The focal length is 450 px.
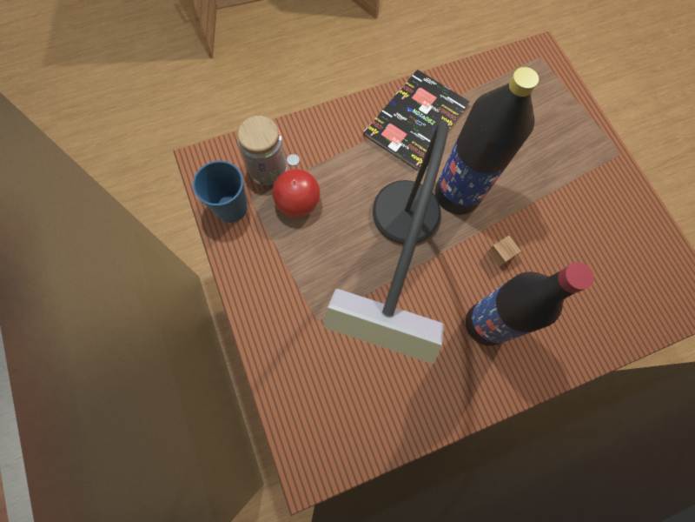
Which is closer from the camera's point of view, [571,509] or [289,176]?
[571,509]

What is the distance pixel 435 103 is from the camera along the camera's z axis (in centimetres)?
87.6

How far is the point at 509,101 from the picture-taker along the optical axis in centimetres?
55.9

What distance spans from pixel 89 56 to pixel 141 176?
0.595m

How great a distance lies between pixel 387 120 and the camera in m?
0.861

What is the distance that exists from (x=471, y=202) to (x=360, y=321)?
0.499 meters

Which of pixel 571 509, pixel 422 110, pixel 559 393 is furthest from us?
pixel 422 110

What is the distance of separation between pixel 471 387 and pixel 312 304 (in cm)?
29.6

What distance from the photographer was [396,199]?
80.6 cm

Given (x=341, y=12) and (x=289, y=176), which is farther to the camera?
(x=341, y=12)

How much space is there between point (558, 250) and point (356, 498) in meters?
0.658

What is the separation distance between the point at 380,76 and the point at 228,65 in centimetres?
60.6

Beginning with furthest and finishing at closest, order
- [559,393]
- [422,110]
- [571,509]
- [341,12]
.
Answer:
[341,12], [422,110], [559,393], [571,509]

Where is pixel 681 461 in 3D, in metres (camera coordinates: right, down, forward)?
(0.369, 0.221, 0.492)

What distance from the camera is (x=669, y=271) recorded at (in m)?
0.798

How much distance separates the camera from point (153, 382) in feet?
2.523

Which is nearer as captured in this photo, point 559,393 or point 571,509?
point 571,509

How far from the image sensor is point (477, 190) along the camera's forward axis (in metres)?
0.727

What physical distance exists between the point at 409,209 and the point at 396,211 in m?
0.025

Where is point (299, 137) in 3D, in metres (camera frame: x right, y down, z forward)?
(-0.093, -0.239, 0.861)

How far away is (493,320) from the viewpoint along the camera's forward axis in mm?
638

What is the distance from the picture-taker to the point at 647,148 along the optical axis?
1.707m

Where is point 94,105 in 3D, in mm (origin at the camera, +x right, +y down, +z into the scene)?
(-965, -591, 1698)
